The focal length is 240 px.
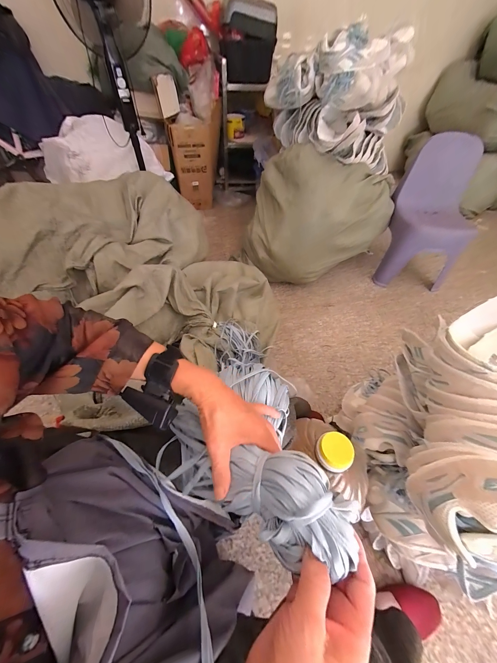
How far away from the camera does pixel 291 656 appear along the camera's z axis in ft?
0.572

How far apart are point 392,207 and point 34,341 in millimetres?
1385

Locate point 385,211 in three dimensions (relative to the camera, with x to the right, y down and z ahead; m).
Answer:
(0.620, -0.544, 1.082)

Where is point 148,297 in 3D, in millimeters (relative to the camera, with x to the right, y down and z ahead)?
(-287, -97, 666)

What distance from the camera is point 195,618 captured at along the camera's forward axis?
0.281 m

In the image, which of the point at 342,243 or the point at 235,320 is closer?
the point at 235,320

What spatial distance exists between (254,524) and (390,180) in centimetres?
141.6

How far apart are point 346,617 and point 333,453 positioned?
231 mm

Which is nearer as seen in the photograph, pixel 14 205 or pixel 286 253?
pixel 14 205

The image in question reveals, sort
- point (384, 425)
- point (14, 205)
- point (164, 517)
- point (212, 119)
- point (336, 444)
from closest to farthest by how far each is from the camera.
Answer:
point (164, 517) → point (336, 444) → point (384, 425) → point (14, 205) → point (212, 119)

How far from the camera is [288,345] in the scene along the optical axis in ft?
3.320

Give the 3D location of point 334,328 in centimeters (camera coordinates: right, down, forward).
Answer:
(38.4, -1.4, 107.1)

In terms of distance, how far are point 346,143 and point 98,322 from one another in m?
1.090

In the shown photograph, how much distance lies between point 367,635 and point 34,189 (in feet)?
3.882

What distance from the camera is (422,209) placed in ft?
3.657

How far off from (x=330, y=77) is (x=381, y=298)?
881 mm

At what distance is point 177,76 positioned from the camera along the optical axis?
1001 millimetres

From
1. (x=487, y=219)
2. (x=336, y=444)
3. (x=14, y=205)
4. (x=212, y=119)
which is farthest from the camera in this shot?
(x=487, y=219)

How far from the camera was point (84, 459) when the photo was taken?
310mm

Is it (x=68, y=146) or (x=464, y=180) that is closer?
(x=464, y=180)

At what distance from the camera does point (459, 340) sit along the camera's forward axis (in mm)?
425

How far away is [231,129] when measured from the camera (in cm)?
120.7

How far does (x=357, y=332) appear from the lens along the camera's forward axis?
1.065m
